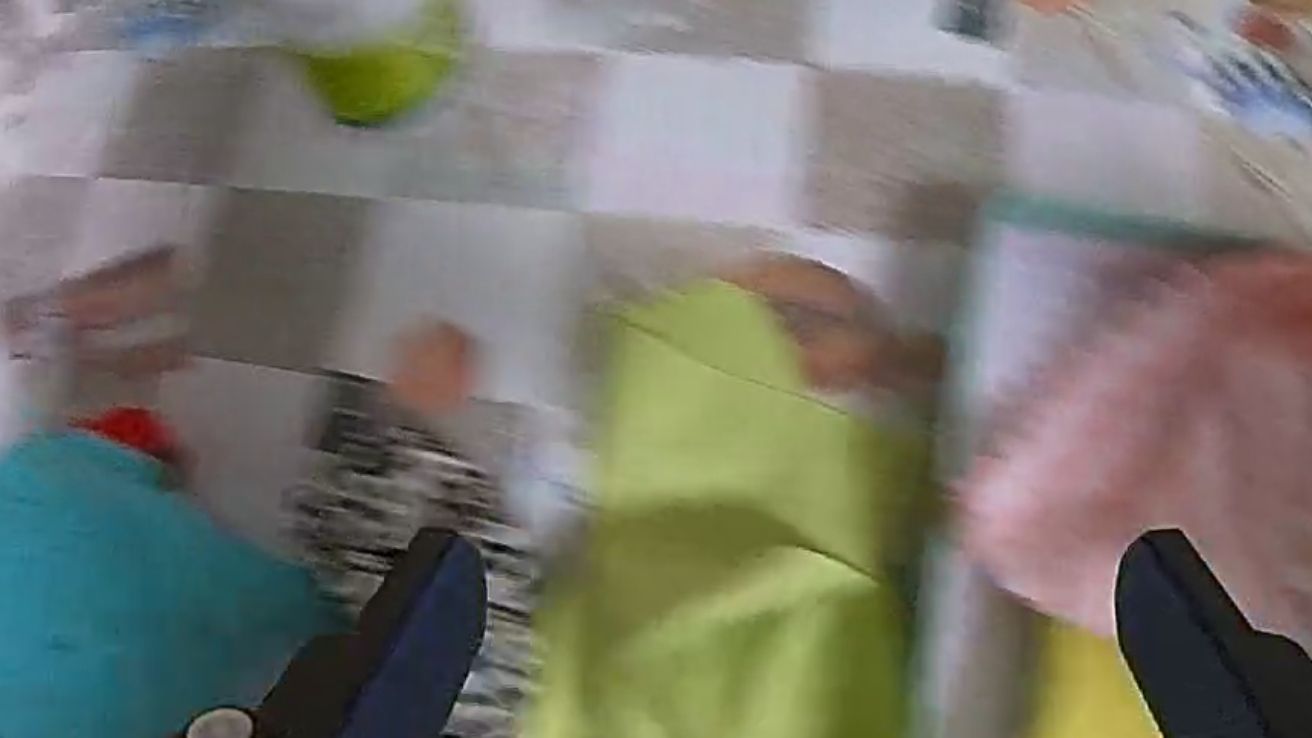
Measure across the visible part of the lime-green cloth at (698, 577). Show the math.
Real size ≈ 8.4 cm
Endpoints: (581, 564), (900, 600)
Apparent size = √((900 − 581)² + (600 − 564)²) = 321 px
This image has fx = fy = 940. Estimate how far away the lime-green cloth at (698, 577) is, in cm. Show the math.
Depth = focal length × real size ÷ apparent size = 940 × 8.4 ÷ 321 = 24.6 cm
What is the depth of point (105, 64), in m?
0.303
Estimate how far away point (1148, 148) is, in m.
0.292
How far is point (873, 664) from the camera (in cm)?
22.7
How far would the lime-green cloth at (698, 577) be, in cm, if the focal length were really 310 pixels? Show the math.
Depth = focal length × real size ÷ apparent size = 310 × 8.4 ÷ 321 = 8.1 cm
